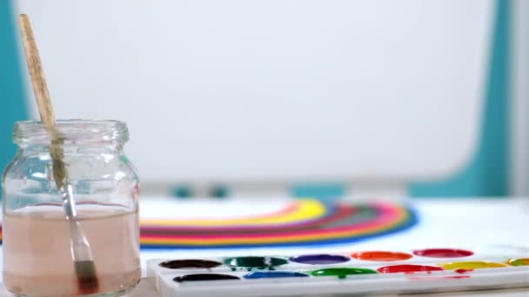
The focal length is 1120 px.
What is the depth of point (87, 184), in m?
0.619
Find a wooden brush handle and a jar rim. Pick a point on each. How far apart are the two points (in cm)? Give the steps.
Wooden brush handle: at (43, 101), depth ≈ 60.3 cm
Jar rim: at (71, 131), depth ≈ 59.7 cm
Offset in the image plane ≈ 2.3 cm
Depth offset = 60.3 − 59.7 = 0.6 cm
Distance = √(offset in the image plane² + depth offset²) = √(2.3² + 0.6²) = 2.4 cm
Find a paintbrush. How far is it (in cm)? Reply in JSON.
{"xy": [57, 162], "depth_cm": 60.3}
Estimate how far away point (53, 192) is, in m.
0.609
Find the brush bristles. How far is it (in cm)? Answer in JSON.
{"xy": [86, 277], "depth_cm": 58.9}
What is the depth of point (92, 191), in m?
0.619
